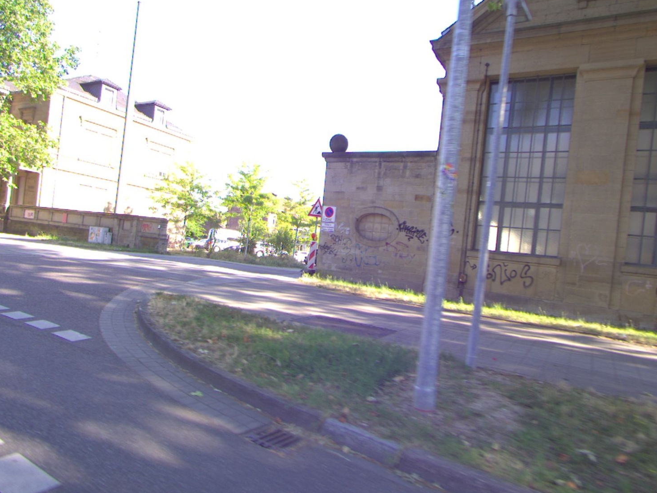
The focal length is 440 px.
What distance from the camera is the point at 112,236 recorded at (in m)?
23.0

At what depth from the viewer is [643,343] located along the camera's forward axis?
8.52 m

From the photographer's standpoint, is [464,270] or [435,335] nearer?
[435,335]

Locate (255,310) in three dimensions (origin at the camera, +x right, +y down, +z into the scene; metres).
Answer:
(-1.40, 1.19, 8.50)

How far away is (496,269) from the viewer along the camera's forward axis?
13.1m

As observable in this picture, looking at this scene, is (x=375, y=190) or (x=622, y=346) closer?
(x=622, y=346)

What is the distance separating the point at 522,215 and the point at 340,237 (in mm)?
6229

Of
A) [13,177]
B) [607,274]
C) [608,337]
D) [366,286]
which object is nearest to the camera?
[608,337]

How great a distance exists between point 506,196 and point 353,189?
207 inches

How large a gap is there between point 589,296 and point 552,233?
2.03 m

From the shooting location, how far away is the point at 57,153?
101 ft

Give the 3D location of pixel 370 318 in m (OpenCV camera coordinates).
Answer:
(0.84, 1.39, 8.77)

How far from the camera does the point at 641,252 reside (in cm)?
1158

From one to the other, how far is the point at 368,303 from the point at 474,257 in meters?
4.55

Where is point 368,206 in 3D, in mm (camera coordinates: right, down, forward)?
(1429, -1343, 15639)

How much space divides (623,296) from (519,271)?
8.79 feet

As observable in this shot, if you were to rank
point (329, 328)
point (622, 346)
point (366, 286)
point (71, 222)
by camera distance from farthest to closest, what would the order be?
point (71, 222), point (366, 286), point (622, 346), point (329, 328)

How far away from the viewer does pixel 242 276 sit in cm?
1390

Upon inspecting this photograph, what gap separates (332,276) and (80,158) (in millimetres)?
24641

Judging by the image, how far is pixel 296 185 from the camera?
3267 centimetres

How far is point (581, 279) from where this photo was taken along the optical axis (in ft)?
39.2

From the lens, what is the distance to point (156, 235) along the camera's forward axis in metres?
21.5

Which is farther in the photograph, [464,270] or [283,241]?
[283,241]
